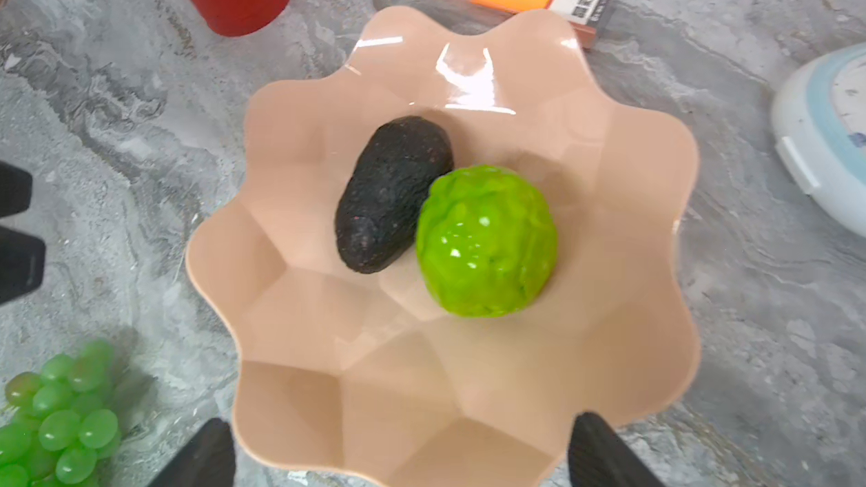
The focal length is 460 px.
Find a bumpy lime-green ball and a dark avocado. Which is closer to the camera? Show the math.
Bumpy lime-green ball: pixel (485, 244), depth ≈ 20.4 cm
Dark avocado: pixel (407, 153), depth ≈ 25.1 cm
Depths: 20.4 < 25.1
Answer: bumpy lime-green ball
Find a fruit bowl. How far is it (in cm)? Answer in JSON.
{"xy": [388, 390], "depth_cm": 23.4}
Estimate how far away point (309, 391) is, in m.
0.229
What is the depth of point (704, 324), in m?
0.237
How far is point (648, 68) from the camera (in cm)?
30.8
